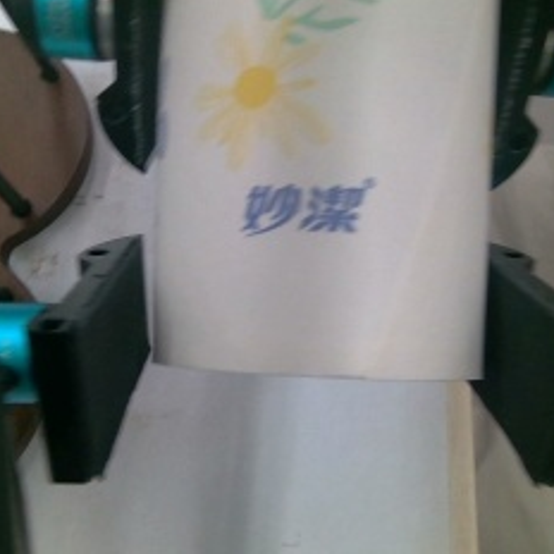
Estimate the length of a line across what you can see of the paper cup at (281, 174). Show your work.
Actual span ≈ 4.4 cm
Endpoints: (156, 170), (487, 183)
Apparent span = √((487 − 156)² + (183 − 170)²) = 331 px
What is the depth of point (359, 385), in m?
0.211
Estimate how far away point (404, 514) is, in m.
0.199
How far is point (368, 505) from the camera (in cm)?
19.9
